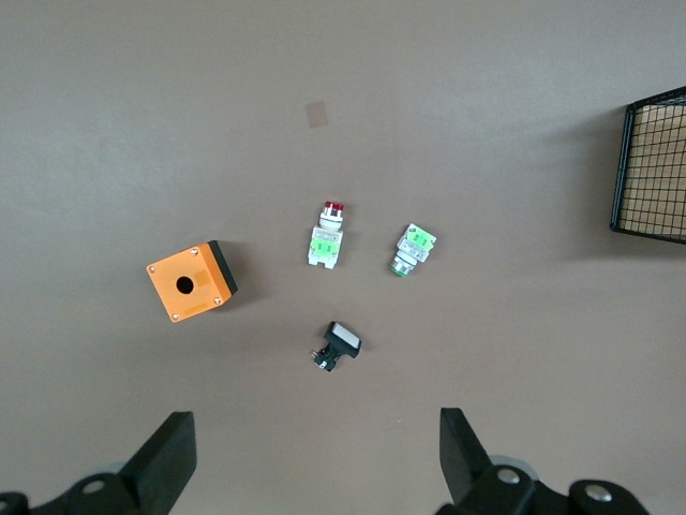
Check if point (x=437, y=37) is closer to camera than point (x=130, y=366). yes
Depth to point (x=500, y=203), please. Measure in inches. about 21.0 inches
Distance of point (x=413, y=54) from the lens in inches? about 19.8 inches
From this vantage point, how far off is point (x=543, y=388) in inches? about 22.9 inches
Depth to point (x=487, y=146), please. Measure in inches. about 20.5 inches
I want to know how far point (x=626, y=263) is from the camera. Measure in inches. about 21.4 inches
